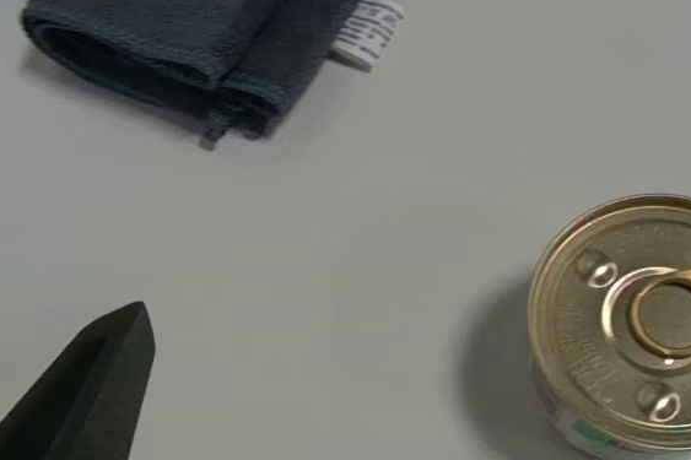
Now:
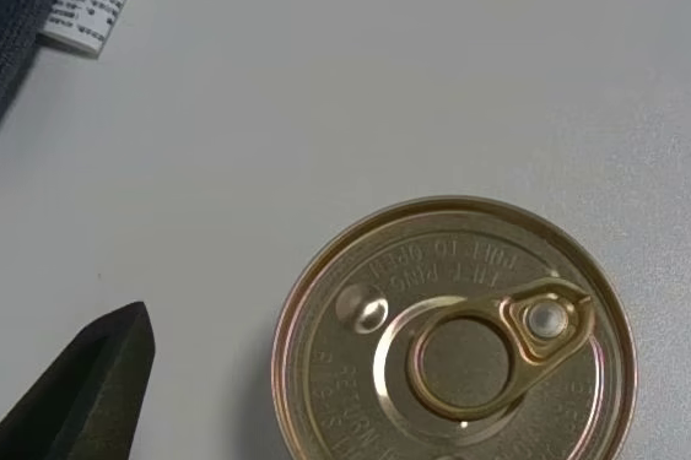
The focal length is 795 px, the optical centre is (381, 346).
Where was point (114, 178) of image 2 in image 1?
[368, 164]
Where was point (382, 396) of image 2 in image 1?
[608, 334]
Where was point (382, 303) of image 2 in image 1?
[611, 267]
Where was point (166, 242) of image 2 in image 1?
[406, 217]
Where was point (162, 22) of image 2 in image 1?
[414, 48]
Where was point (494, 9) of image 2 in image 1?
[684, 63]
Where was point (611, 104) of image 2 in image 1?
out of view
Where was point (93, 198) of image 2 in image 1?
[350, 177]
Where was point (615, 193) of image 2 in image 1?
out of view
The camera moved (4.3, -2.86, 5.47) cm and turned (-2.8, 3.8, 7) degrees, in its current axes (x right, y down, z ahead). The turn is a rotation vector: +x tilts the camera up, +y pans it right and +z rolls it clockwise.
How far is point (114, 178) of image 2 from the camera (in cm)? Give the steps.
Match in image 1: (368, 164)
Lens distortion: small
With the camera's turn undone = (368, 164) rotated by (2.8, -3.8, -7) degrees = (290, 128)
Disparity in x = 290 − 114 = 176 px
Pixels from centre = 290 − 381 = -91 px
Depth = (focal length × move right − pixels from centre × move ahead) / disparity = (795 × 4.3 − (-91) × 5.47) / 176 = (3418.5 − (-497.77)) / 176 = 3916.27 / 176 = 22.3 cm
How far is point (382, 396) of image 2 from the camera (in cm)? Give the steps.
Match in image 1: (608, 334)
Lens distortion: small
With the camera's turn undone = (608, 334) rotated by (2.8, -3.8, -7) degrees = (547, 272)
Disparity in x = 547 − 382 = 165 px
Pixels from centre = 547 − 381 = 166 px
Depth = (focal length × move right − pixels from centre × move ahead) / disparity = (795 × 4.3 − 166 × 5.47) / 165 = (3418.5 − 908.02) / 165 = 2510.48 / 165 = 15.2 cm
